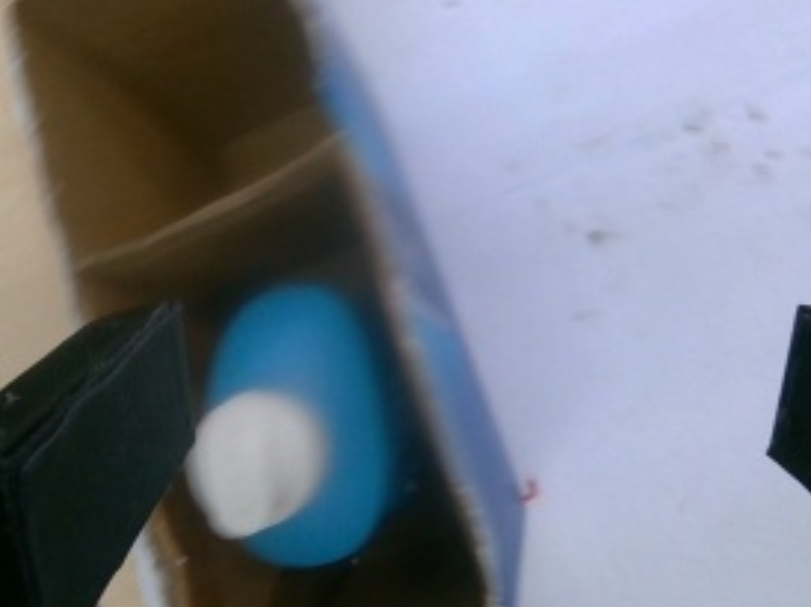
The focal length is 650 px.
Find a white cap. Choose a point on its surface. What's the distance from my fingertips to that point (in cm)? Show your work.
Where the fingertips would meet: at (469, 324), depth ≈ 11.4 cm
White cap: at (258, 451), depth ≈ 15.8 cm
Forward = object depth - fingertip depth = 15.8 - 11.4 = 4.4 cm
Right of the fingertips ≈ -4.8 cm
Down from the fingertips ≈ 3.4 cm
Straight-line distance = √(forward² + right² + down²) = √(4.4² + (-4.8)² + 3.4²) = 7.3 cm
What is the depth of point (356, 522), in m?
0.185
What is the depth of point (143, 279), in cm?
22.5
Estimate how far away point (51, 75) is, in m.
0.226
